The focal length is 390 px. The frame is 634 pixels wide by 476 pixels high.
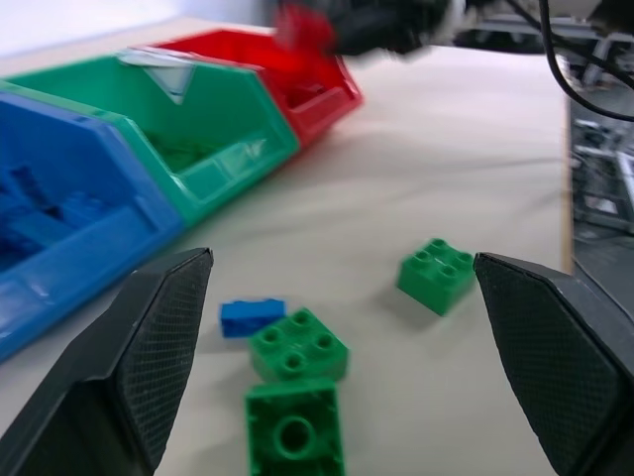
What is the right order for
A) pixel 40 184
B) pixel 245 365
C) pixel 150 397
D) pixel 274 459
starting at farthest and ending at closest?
pixel 40 184
pixel 245 365
pixel 274 459
pixel 150 397

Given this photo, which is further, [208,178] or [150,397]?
[208,178]

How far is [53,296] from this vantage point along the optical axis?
0.547ft

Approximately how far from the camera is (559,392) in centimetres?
6.9

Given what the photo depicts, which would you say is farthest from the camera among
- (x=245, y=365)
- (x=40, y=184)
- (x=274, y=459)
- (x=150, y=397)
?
(x=40, y=184)

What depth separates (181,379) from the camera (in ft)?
0.261

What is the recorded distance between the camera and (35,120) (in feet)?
0.718

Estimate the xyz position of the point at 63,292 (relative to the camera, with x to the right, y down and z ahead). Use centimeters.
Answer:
(-11.1, 2.3, 17.0)

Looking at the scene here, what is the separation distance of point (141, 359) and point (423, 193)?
26.0 cm

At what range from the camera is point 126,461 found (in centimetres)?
6.2

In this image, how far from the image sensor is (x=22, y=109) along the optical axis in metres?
0.220

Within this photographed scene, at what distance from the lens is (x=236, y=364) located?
17.9 centimetres

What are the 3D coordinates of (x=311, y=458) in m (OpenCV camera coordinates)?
(-0.002, 0.073, 0.130)

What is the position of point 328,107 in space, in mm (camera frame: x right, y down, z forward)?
(10, -116, 342)

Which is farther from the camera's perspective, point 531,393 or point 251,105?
point 251,105

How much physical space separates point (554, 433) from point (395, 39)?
0.868ft

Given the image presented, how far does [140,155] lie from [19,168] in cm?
10.4

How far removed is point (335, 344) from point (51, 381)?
11.9 cm

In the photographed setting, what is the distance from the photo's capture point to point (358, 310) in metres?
0.207

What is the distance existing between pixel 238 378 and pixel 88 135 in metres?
0.144

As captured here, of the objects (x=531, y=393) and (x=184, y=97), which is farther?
(x=184, y=97)

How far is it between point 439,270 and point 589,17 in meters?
0.235

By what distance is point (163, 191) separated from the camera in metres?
0.214
